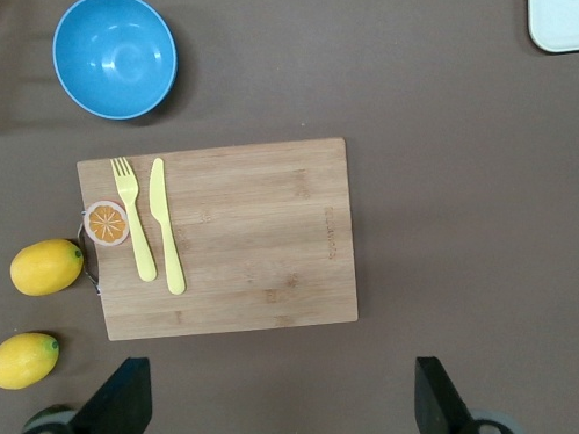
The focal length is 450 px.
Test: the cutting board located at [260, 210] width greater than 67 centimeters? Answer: No
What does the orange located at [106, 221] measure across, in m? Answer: About 0.055 meters.
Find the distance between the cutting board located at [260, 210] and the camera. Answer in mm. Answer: The camera is 559 millimeters from the cutting board located at [260, 210].
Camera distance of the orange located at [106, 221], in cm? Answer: 55.5 centimeters or so.
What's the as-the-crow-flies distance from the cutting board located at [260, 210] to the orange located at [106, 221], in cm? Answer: Around 19.2 centimeters, point to point.
